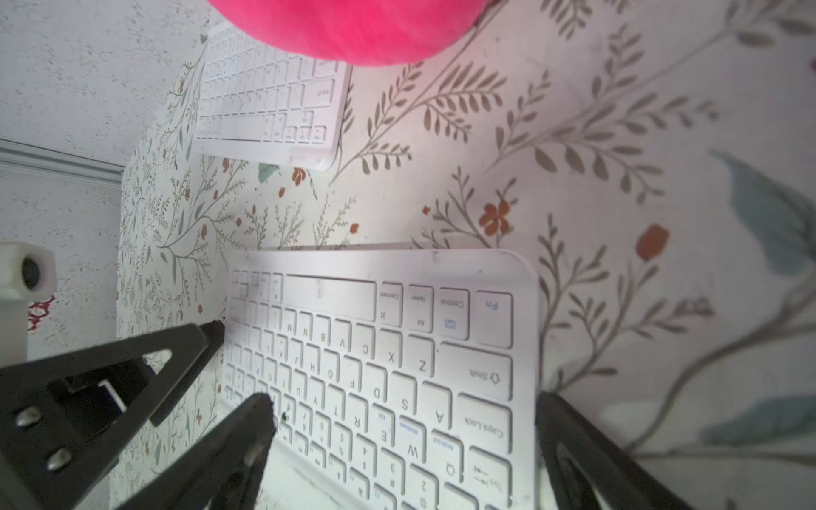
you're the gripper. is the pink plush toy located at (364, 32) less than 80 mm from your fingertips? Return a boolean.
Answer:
False
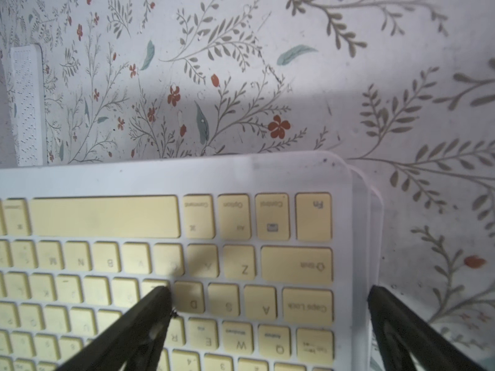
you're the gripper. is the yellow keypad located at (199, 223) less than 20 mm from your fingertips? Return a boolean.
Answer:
False
